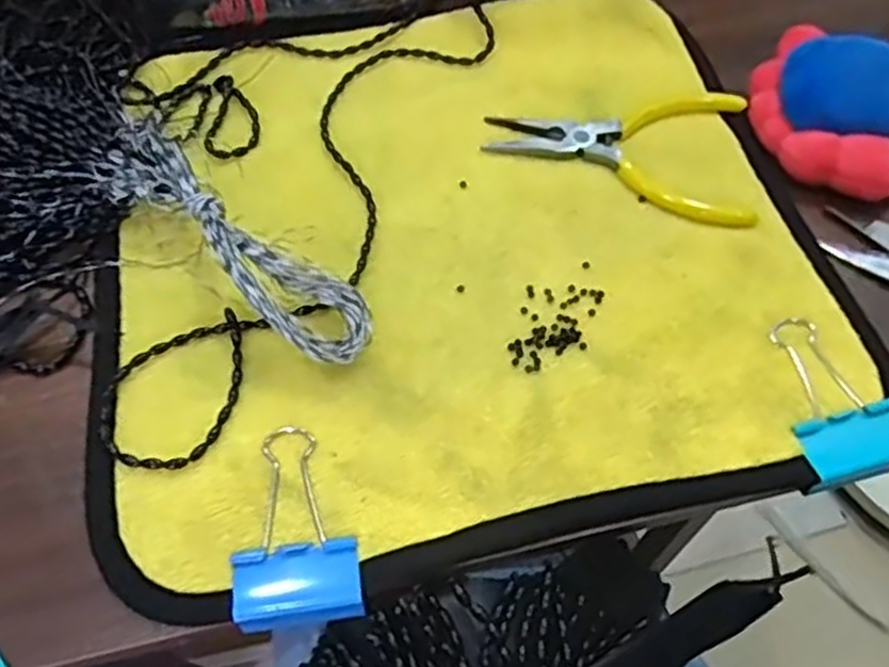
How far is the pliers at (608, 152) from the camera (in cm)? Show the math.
Edge pixels: (484, 117), (755, 223)
Physical size across the line of sight ≈ 12.9 cm
Apparent size = √((755 − 484)² + (223 − 117)²) = 291 px
Focal length ≈ 790 px
Distance from the camera = focal length × physical size / apparent size = 790 × 12.9 / 291 = 35.0 cm
